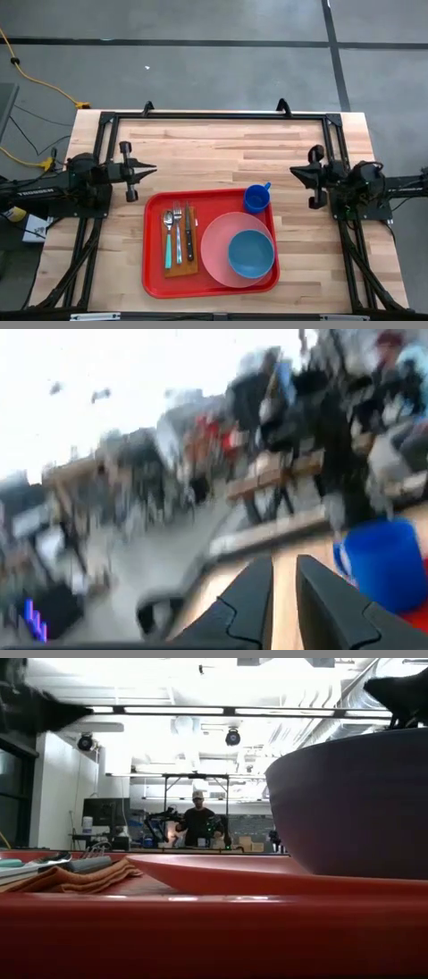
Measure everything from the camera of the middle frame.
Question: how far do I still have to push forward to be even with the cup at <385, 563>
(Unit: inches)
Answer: 10.3in forward.

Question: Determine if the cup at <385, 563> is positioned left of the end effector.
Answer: no

